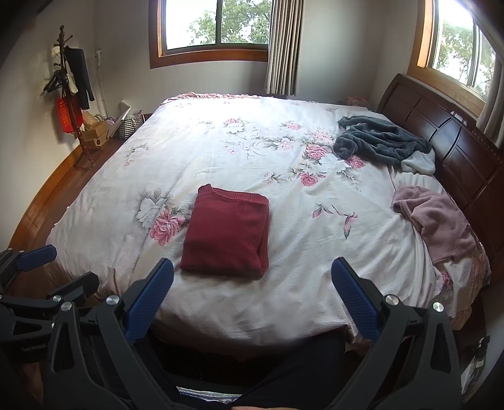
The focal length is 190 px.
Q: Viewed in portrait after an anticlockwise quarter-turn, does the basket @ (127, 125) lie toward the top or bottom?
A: bottom
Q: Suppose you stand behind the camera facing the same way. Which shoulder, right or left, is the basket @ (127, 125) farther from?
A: right
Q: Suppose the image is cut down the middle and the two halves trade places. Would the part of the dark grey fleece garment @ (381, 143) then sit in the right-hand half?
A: no
